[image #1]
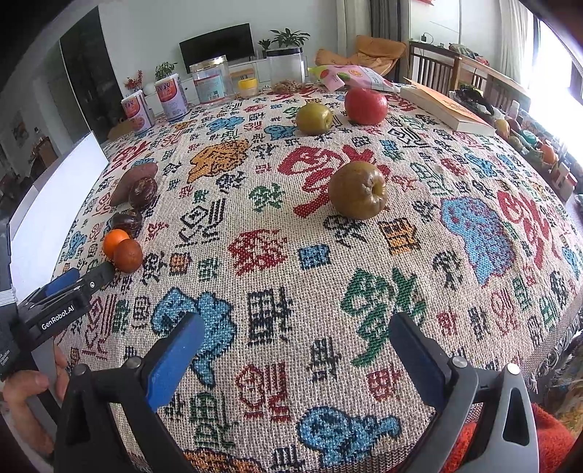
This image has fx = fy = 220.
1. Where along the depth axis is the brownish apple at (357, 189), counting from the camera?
15.9 cm.
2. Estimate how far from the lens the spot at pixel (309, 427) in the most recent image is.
10.1 cm.
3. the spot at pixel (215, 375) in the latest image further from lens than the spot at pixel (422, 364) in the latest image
Yes.
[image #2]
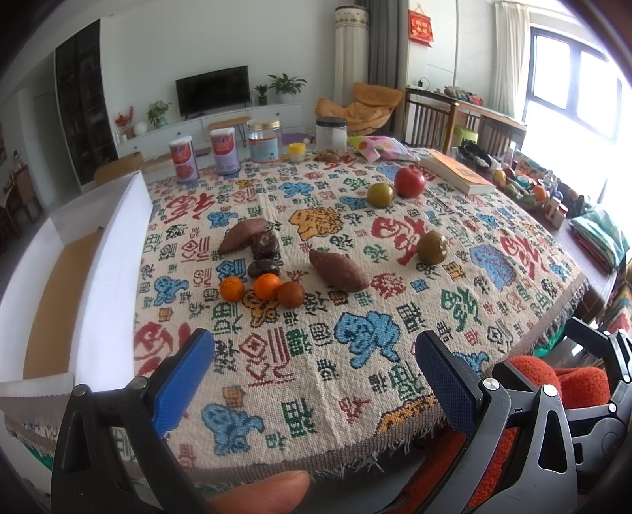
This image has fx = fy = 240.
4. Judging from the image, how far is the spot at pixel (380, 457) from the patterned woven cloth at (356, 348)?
12.4 cm.
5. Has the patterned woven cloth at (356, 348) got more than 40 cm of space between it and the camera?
No.
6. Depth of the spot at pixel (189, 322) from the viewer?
27.1 cm.
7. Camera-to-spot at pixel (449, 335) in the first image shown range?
12.1 cm.
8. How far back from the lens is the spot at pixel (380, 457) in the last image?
17.7 cm.
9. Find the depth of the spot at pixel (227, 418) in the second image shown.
19.2 cm.
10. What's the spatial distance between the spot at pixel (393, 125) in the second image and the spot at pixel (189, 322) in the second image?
277.8 cm.
